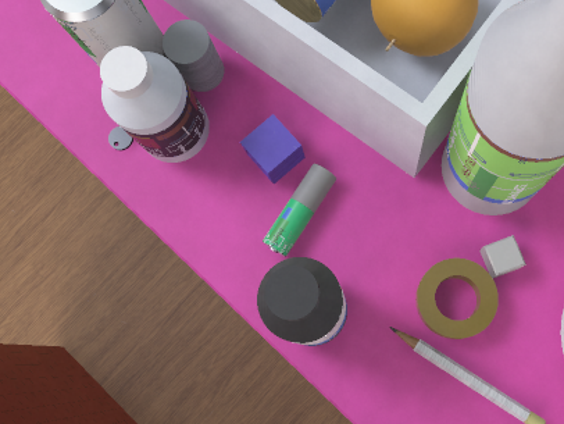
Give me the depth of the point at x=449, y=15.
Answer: 482 millimetres
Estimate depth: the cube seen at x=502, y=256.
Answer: 488 millimetres
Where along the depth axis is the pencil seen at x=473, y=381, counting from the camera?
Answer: 486 millimetres
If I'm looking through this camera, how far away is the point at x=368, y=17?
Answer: 560 millimetres
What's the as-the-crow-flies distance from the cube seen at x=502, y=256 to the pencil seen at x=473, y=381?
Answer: 90 millimetres
